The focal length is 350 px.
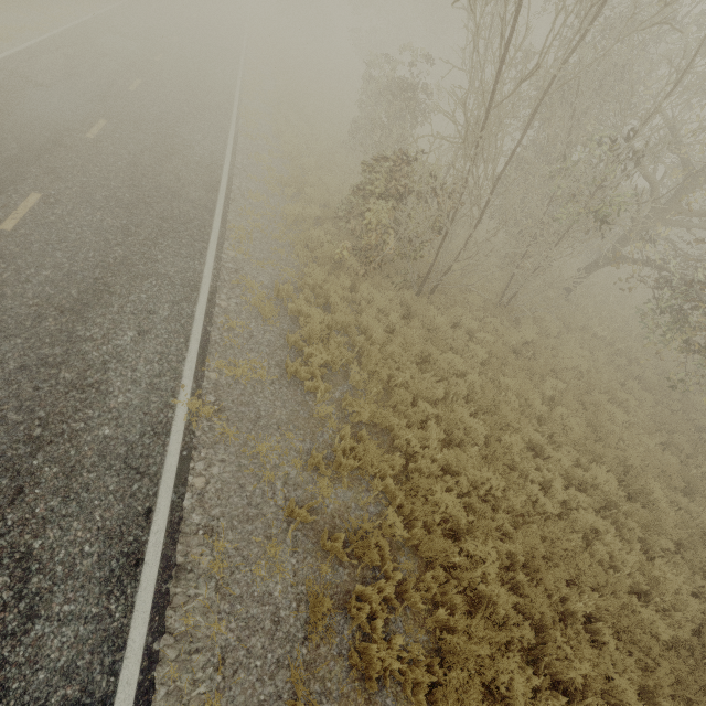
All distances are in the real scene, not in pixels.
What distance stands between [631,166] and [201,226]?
17667 millimetres

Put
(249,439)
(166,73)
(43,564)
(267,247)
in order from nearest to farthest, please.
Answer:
(43,564) → (249,439) → (267,247) → (166,73)

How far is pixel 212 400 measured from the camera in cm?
617

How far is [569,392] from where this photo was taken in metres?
9.84

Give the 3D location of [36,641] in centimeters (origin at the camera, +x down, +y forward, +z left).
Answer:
(289, 354, 317)

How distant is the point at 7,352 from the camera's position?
525 centimetres

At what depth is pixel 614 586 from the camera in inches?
254

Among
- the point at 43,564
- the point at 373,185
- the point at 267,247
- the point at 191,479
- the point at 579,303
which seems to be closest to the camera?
the point at 43,564

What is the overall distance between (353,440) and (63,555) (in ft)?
13.2

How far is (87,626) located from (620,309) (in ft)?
66.4

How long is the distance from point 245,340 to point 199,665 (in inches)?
202

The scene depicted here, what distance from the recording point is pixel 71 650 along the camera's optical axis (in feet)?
11.8

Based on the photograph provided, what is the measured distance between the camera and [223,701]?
3863mm

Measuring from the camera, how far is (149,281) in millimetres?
7242

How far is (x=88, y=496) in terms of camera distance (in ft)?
14.7

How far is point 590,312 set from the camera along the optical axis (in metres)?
14.4

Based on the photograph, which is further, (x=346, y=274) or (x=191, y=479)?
(x=346, y=274)

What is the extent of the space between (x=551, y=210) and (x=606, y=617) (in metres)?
15.2

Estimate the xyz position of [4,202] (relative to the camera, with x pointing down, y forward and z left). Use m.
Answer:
(-3.08, 7.21, 7.11)

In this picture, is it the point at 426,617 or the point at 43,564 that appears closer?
the point at 43,564

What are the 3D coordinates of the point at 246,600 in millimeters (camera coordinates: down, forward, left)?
(3168, 4516, 1362)

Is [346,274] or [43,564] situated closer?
[43,564]
